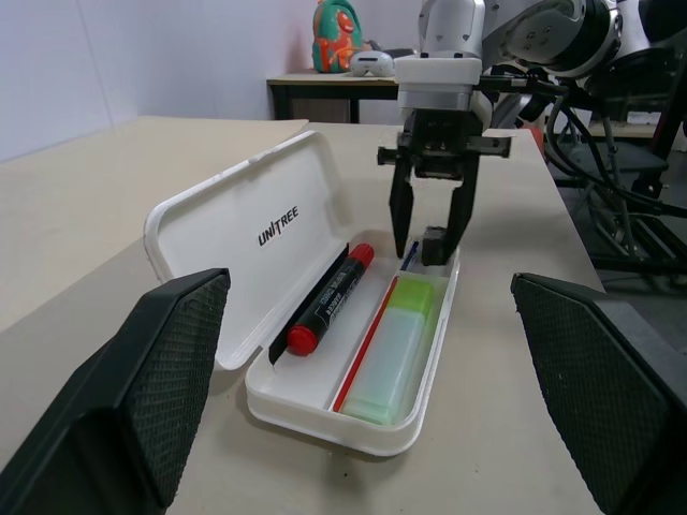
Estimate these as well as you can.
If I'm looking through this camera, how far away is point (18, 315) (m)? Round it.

about 0.30 meters

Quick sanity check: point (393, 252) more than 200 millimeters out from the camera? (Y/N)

Y

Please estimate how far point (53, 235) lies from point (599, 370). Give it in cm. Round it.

about 47 centimeters

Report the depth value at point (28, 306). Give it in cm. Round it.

about 31 centimeters

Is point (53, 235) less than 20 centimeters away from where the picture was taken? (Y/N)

N

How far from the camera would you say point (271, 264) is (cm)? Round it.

about 27 centimeters

